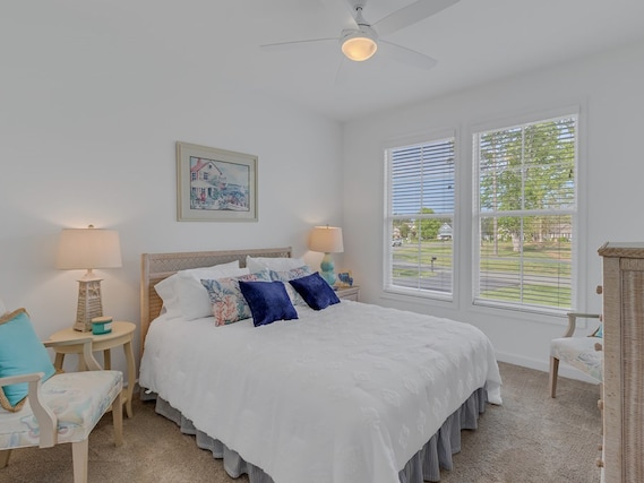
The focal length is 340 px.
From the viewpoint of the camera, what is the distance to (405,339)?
7.29ft

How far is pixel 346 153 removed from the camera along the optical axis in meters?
4.86

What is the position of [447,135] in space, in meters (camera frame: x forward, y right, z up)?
(3.84, 1.42, 1.20)

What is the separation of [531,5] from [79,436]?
12.0 ft

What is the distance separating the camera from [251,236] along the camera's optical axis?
387cm

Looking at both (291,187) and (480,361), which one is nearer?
(480,361)

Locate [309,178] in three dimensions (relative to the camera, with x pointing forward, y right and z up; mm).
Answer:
(4470, -154, 821)

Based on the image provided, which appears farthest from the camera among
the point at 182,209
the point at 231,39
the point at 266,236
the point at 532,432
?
the point at 266,236

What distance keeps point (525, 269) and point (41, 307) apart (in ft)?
13.6

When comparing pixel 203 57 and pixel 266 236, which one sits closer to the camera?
pixel 203 57

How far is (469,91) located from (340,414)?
3546 millimetres

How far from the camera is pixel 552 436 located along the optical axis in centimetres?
223

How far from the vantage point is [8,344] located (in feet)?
6.05

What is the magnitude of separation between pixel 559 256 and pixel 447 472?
233 cm

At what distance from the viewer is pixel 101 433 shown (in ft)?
7.80

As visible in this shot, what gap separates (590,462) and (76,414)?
2823 millimetres

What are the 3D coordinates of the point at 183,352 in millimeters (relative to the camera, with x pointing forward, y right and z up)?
(2367, -928, -748)

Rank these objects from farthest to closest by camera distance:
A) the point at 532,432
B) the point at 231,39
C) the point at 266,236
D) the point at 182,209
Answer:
the point at 266,236 > the point at 182,209 > the point at 231,39 > the point at 532,432

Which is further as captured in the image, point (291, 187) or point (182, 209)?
point (291, 187)

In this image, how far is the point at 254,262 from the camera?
11.2 feet

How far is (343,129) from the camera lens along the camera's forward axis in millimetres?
4889

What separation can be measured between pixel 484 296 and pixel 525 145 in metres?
1.61

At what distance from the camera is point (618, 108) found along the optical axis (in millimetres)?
2814
